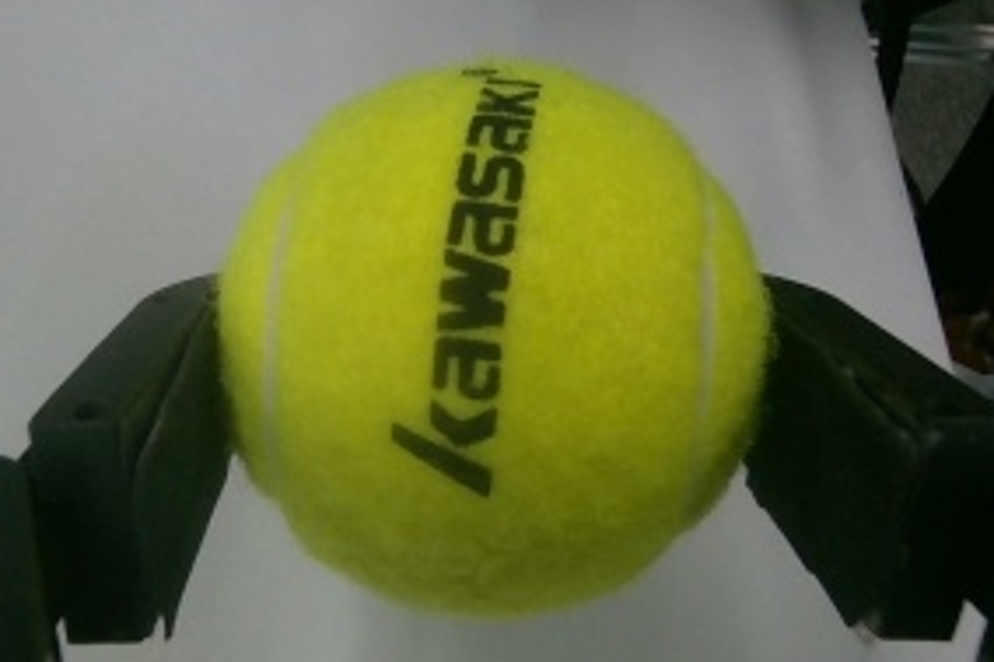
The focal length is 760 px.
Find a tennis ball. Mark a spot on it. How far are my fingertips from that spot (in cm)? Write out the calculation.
Where the fingertips would meet: at (471, 327), depth ≈ 11.4 cm
Tennis ball: at (491, 302), depth ≈ 5.8 cm
Forward = object depth - fingertip depth = 5.8 - 11.4 = -5.6 cm
Right of the fingertips ≈ -0.3 cm
Down from the fingertips ≈ -0.6 cm
Distance = sqrt(forward^2 + right^2 + down^2) = sqrt((-5.6)^2 + (-0.3)^2 + (-0.6)^2) = 5.6 cm
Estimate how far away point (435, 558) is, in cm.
6.3
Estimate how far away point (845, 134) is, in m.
0.255
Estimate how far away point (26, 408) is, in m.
0.197
